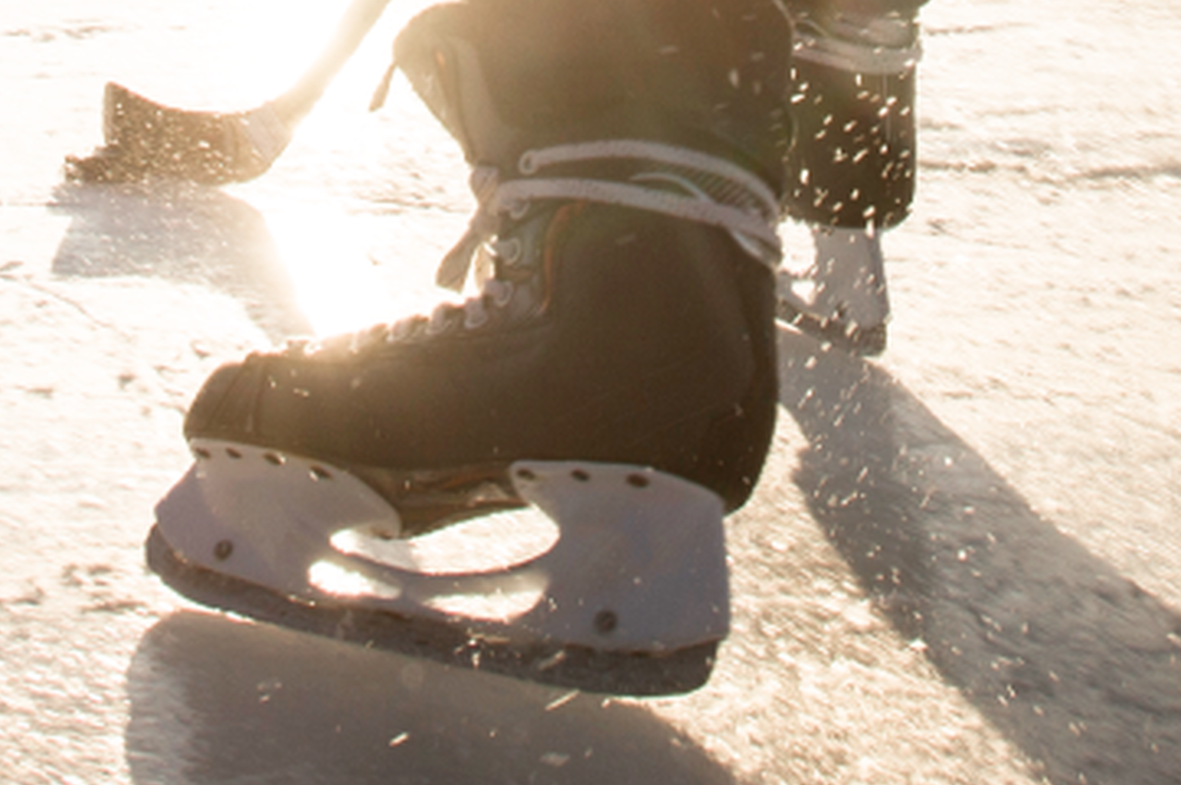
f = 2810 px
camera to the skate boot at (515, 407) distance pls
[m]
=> 1.45 meters
